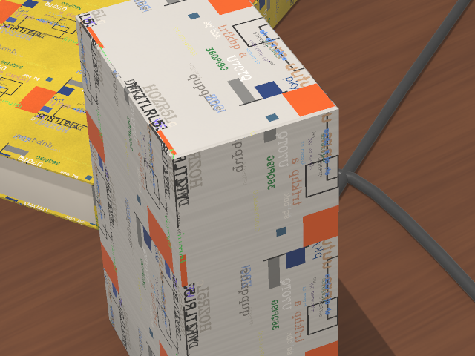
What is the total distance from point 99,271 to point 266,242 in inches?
6.88

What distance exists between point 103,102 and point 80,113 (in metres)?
0.179

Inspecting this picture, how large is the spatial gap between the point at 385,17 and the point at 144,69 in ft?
1.095

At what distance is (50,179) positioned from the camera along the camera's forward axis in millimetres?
836

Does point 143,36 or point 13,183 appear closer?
point 143,36

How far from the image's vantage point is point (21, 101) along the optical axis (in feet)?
2.857

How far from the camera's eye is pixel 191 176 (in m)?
0.624

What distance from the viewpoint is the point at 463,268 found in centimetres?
81.0

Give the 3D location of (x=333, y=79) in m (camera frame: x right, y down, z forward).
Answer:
(0.050, -0.051, 0.924)

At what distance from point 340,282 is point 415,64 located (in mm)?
164

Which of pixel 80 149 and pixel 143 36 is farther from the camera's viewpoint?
pixel 80 149

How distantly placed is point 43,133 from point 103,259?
10.8 centimetres

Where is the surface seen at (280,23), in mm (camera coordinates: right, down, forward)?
(23, -84, 965)

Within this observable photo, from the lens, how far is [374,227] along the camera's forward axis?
833mm

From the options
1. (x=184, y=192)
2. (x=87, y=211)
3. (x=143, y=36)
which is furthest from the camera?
(x=87, y=211)

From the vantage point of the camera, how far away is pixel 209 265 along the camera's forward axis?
0.654m

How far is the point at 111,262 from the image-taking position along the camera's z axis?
2.466ft

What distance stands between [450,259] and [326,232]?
15.1 cm

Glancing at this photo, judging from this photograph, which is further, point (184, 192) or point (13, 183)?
point (13, 183)

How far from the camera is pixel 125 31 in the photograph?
67.5 centimetres

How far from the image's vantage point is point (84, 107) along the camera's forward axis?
2.839 feet

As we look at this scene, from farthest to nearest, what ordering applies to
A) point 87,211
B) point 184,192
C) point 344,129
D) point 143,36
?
point 344,129 > point 87,211 > point 143,36 > point 184,192

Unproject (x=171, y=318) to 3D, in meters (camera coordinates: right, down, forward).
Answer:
(-0.026, 0.054, 0.684)
